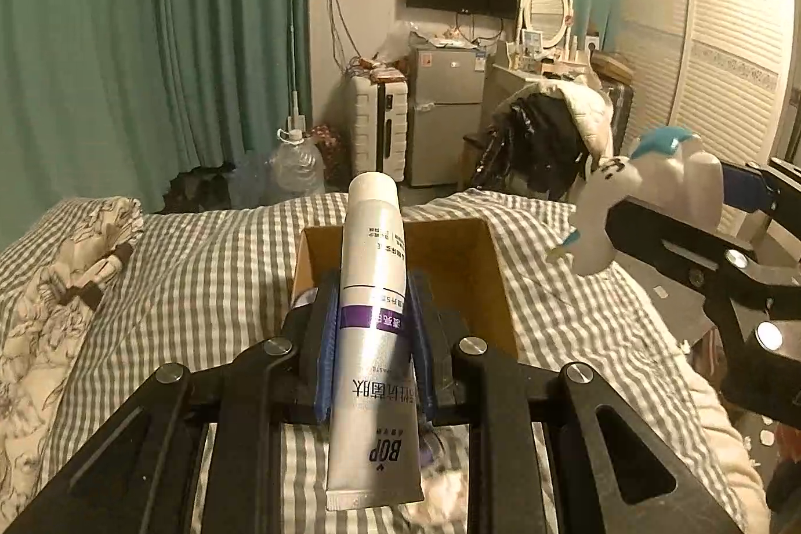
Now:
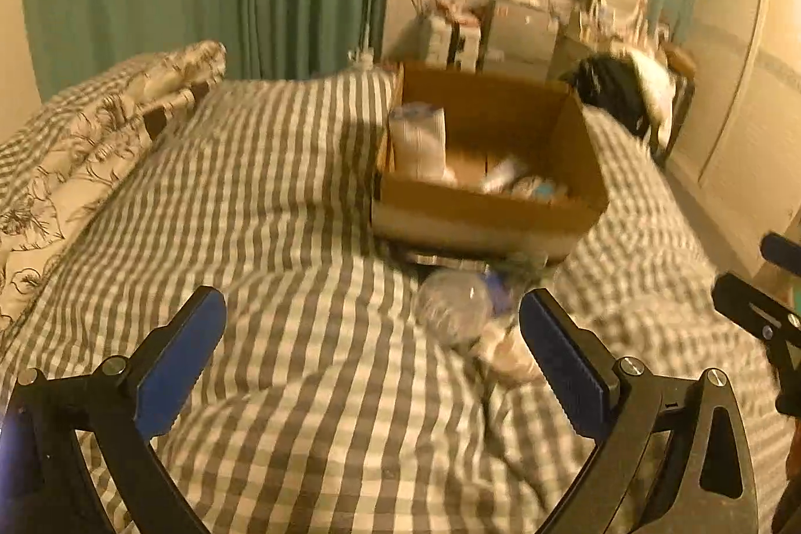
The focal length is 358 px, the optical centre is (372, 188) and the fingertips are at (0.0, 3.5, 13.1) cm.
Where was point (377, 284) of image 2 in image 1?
[310, 464]
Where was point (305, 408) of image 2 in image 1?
out of view
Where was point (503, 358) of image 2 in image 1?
[422, 516]
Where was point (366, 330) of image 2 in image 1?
[305, 509]
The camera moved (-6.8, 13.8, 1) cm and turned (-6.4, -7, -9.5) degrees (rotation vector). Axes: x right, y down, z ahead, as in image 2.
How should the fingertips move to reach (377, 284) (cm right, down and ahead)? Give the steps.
In image 1: (310, 464)
Lens distortion: too large to triangulate
Depth ≈ 28.1 cm
Right of the camera ≈ 0.4 cm
Down from the camera ≈ 7.8 cm
From the fingertips = (right, down, depth) - fingertips = (0.4, 7.8, 28.1) - (0.0, 3.5, 13.1) = (0.4, 4.3, 15.0) cm
Between the fingers? no
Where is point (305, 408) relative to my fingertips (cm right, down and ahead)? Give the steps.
In image 1: out of view, so can't triangulate
Depth ≈ 17.5 cm
Right of the camera ≈ -3.8 cm
Down from the camera ≈ 12.6 cm
From the fingertips = (right, down, depth) - fingertips = (-3.8, 12.6, 17.5) - (0.0, 3.5, 13.1) = (-3.8, 9.1, 4.4) cm
Between the fingers? no
